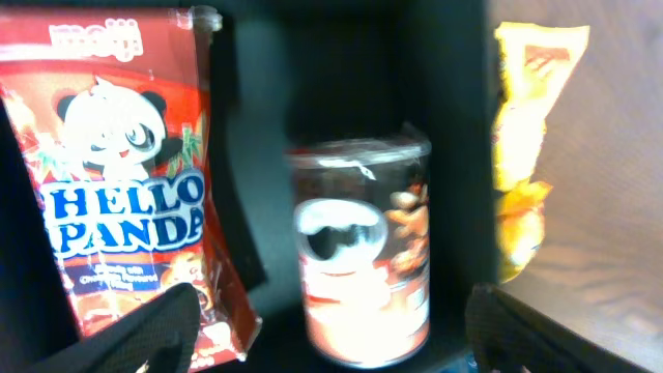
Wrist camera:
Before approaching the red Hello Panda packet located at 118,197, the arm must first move 74 millimetres left and 18 millimetres up.
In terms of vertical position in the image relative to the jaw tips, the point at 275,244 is further up.
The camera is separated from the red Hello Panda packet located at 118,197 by 118 millimetres.
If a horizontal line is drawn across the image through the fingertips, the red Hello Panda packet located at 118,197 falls above it.
